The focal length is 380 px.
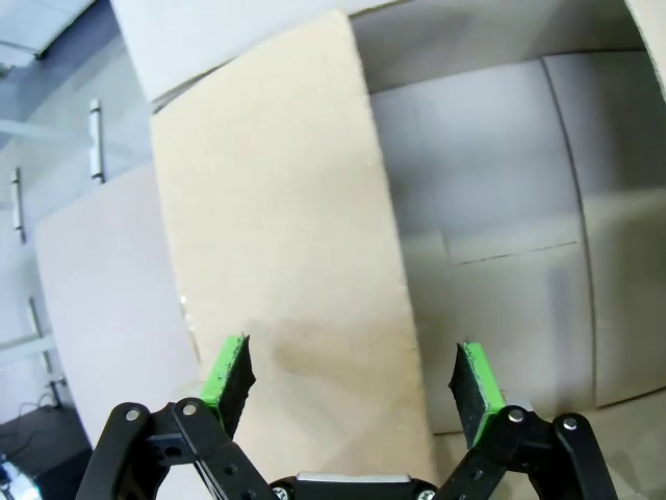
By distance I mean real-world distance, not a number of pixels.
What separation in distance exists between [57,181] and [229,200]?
2.062m

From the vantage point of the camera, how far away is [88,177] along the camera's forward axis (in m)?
1.511

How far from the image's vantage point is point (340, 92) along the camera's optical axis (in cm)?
12.9

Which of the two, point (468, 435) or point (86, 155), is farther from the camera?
point (86, 155)

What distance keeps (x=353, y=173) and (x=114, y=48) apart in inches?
75.80

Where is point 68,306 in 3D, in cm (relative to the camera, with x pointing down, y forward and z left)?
(6.3, 38.2, 32.7)

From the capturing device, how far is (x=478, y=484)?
71 millimetres

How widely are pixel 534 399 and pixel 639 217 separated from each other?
0.482 ft

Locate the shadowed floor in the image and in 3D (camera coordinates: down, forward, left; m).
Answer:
(500, 208), at (-0.030, 0.226, -0.107)

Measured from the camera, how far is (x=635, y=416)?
0.666 feet

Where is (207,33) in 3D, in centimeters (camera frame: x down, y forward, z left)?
(-10.3, 14.7, 5.9)

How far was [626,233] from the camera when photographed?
198 mm

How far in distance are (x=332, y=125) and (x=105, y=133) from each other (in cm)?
176.2

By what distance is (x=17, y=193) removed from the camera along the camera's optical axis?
5.740 ft

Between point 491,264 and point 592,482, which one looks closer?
point 592,482

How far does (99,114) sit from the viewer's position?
1.456m

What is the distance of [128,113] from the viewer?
4.587 ft

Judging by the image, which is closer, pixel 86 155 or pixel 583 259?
pixel 583 259
